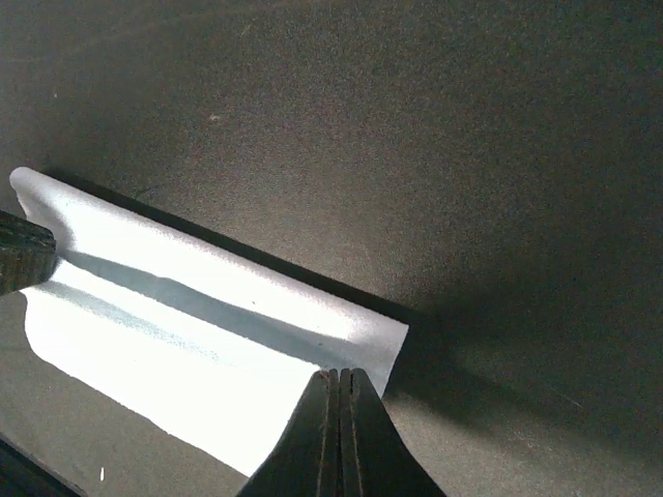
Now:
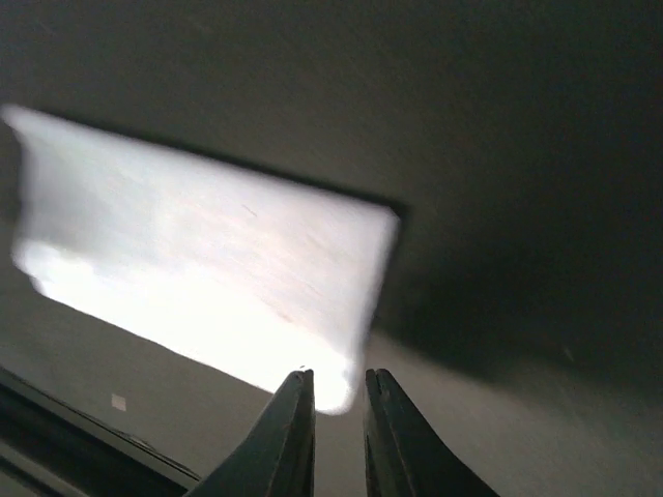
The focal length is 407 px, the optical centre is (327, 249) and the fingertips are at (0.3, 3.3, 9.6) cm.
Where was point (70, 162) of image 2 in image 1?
[66, 225]
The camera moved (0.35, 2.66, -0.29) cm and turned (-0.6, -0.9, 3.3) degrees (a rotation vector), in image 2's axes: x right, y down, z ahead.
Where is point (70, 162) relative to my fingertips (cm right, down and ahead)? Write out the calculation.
Same point in image 1: (66, 225)
Lens distortion: small
Corrected for the turn = (66, 225) rotated by (0.6, 0.9, -3.3) degrees = (74, 236)
Disparity in y = 236 − 162 = 74 px
Pixels from centre = 236 − 249 = -13 px
Depth = (focal length × move down − pixels from centre × move ahead) ÷ disparity = (407 × 2.66 − (-13) × (-0.29)) ÷ 74 = (1082.62 − 3.77) ÷ 74 = 1078.85 ÷ 74 = 14.6 cm
Right of the camera = (x − centre x) × depth ÷ focal length = (70 − 327) × 14.6 ÷ 407 = -9.2 cm
Down from the camera = (y − centre y) × depth ÷ focal length = (162 − 249) × 14.6 ÷ 407 = -3.1 cm
From the fingertips = (right, down, depth) − fingertips = (-9.2, -3.1, 14.6) − (0.3, 3.3, 9.6) = (-9.5, -6.4, 5.0) cm
Is that point where the fingertips would close? no
